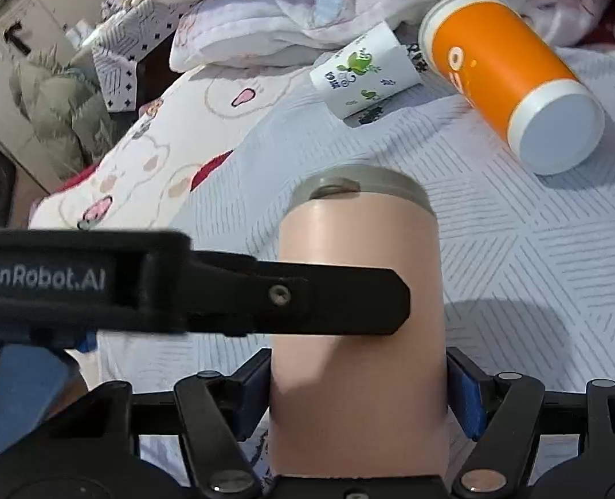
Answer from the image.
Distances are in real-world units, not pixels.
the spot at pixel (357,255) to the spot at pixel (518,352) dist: 4 inches
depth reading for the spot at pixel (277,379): 4 inches
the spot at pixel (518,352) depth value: 7 inches
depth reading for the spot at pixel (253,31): 20 inches
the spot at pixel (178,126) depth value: 24 inches
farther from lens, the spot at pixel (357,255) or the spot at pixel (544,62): The spot at pixel (544,62)
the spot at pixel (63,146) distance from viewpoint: 53 inches
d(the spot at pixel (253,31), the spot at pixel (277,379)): 20 inches
